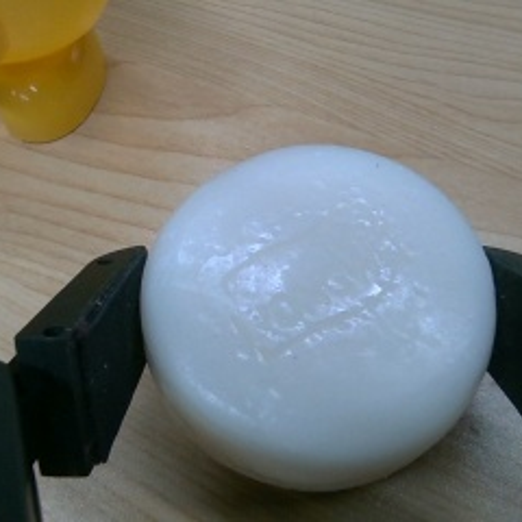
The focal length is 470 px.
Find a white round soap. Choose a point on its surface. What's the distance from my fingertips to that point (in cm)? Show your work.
Where the fingertips would meet: pixel (308, 288), depth ≈ 11.2 cm
White round soap: pixel (318, 305), depth ≈ 7.5 cm
Forward = object depth - fingertip depth = 7.5 - 11.2 = -3.7 cm
Right of the fingertips ≈ -0.1 cm
Down from the fingertips ≈ 0.1 cm
Distance = √(forward² + right² + down²) = √((-3.7)² + (-0.1)² + 0.1²) = 3.7 cm
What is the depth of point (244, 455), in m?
0.070
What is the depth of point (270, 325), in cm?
7.4
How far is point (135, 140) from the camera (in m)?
0.148
